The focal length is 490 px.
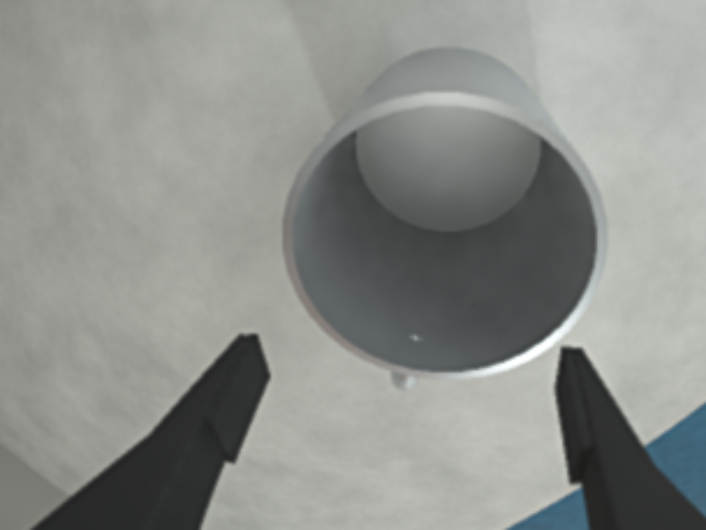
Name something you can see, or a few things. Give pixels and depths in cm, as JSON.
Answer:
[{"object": "mug", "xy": [445, 223], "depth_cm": 22.8}]

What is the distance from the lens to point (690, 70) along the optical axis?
0.169 m

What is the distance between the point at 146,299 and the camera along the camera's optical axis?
29.7 centimetres

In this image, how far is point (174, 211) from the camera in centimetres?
25.9

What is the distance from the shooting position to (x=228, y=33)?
0.671 ft

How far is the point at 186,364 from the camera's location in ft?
1.053

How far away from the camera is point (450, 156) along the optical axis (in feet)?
0.691

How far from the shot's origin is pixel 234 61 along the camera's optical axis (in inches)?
8.30

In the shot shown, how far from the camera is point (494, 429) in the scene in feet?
0.999

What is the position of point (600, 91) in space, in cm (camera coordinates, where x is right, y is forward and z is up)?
(10.6, 18.5, 7.6)

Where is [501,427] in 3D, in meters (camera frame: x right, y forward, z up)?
(0.092, 0.303, -0.108)
